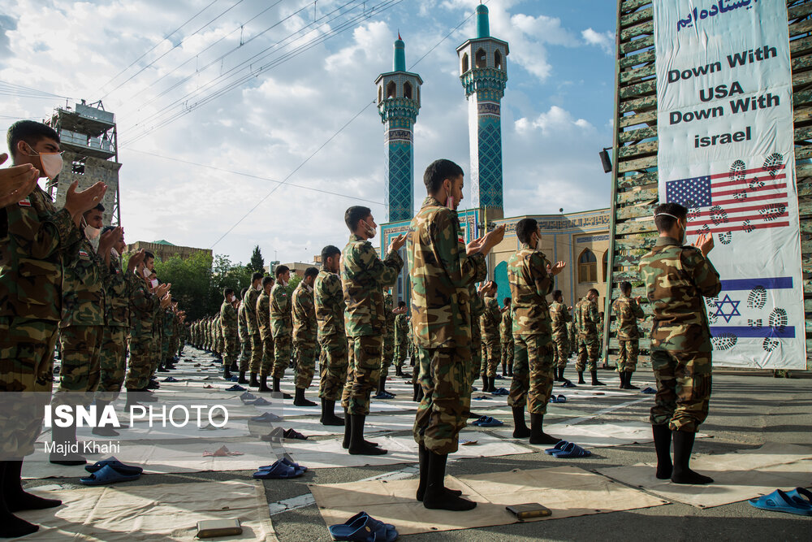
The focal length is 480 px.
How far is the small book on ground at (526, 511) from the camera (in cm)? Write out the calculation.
Opposite edges: (505, 506), (551, 513)
True size across the view ~ 26.1 cm
Apparent size = sqrt((551 - 505)**2 + (513 - 506)**2) = 47 px
Depth = focal length * true size / apparent size = 480 * 26.1 / 47 = 266.6 cm
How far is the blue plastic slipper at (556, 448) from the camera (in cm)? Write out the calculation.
Opposite edges: (544, 451), (572, 443)
True size across the view ~ 24.9 cm
Apparent size = sqrt((572 - 544)**2 + (451 - 443)**2) = 29 px
Depth = focal length * true size / apparent size = 480 * 24.9 / 29 = 412.1 cm
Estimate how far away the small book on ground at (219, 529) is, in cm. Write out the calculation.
Opposite edges: (197, 530), (240, 526)
True size across the view ~ 21.9 cm
Apparent size = sqrt((240 - 197)**2 + (530 - 526)**2) = 43 px
Depth = focal length * true size / apparent size = 480 * 21.9 / 43 = 244.5 cm
